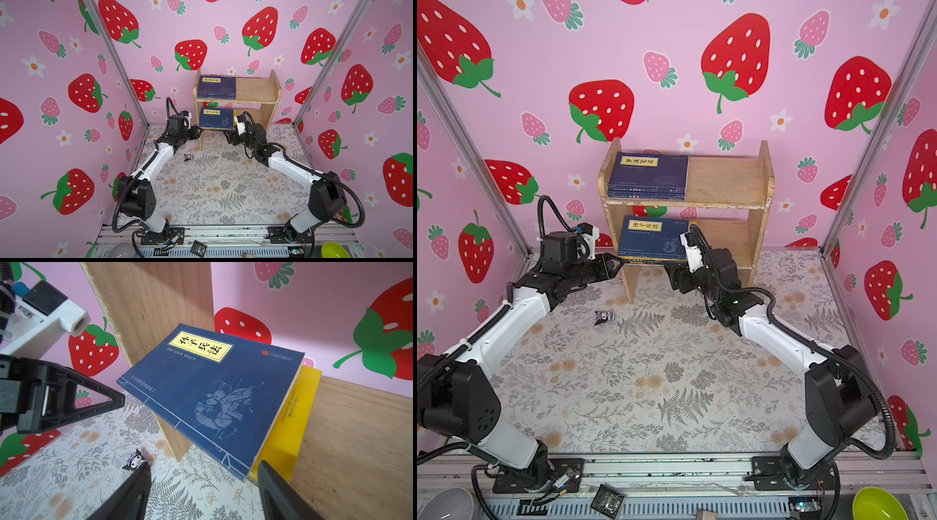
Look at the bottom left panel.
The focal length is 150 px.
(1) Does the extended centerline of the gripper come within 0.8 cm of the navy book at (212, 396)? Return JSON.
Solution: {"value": false}
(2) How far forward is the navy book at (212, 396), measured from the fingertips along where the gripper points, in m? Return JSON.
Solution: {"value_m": 0.062}
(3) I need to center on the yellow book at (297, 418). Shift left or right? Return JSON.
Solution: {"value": "right"}
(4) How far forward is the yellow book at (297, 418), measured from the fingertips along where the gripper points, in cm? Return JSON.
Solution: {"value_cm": 4.7}
